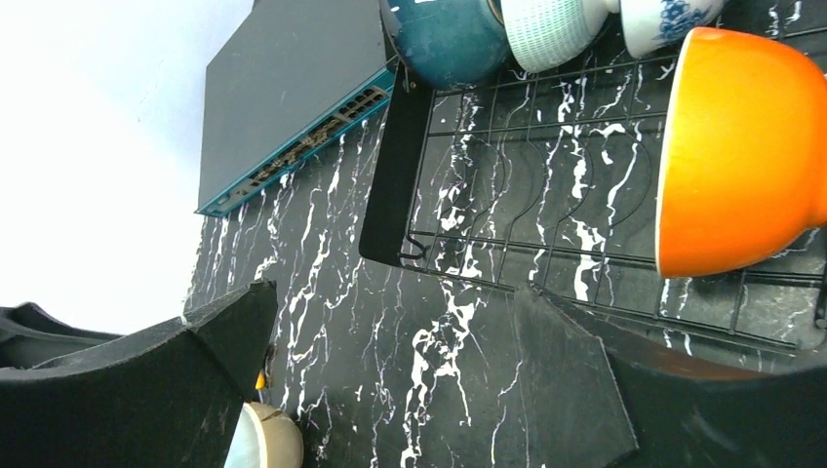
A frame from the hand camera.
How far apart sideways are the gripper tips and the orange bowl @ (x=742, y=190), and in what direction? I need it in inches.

right: 5.3 in

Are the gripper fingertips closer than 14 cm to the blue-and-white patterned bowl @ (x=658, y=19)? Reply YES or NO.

NO

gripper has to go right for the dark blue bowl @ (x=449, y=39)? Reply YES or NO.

YES

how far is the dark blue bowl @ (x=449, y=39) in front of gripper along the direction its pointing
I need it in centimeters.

20.5 cm

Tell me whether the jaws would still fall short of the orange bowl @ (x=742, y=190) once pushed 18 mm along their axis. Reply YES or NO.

YES

